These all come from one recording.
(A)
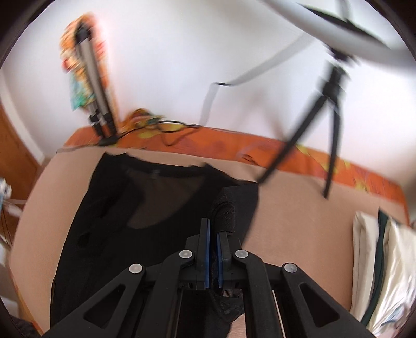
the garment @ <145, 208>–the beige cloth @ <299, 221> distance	8.8 inches
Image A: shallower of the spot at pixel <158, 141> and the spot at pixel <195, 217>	The spot at pixel <195, 217>
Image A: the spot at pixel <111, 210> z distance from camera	8.4 inches
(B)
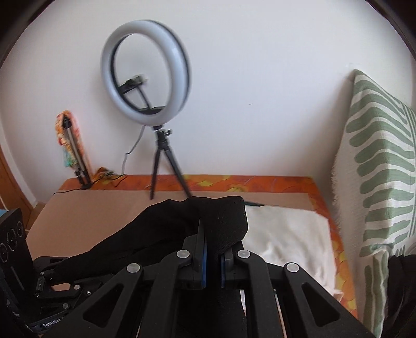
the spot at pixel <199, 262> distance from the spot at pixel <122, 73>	19.1 inches
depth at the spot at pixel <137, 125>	17.6 inches
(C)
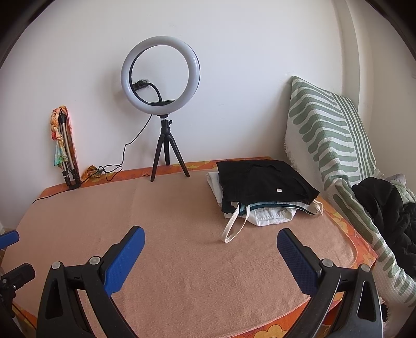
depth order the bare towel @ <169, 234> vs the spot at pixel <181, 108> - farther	The spot at pixel <181, 108>
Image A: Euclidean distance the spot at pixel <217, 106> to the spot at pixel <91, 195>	11.2 inches
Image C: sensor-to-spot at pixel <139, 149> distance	22.9 inches
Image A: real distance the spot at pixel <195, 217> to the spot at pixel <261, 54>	10.0 inches
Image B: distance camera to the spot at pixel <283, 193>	17.8 inches
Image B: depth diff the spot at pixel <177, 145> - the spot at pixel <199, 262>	16.3 inches
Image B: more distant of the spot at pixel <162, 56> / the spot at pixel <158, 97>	The spot at pixel <158, 97>
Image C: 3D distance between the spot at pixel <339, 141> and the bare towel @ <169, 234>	28.5 inches
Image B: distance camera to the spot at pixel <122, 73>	13.0 inches
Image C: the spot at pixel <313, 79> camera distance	23.5 inches
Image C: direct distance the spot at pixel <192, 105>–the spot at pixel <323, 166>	22.0 inches
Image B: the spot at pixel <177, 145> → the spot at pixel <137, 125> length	5.7 inches
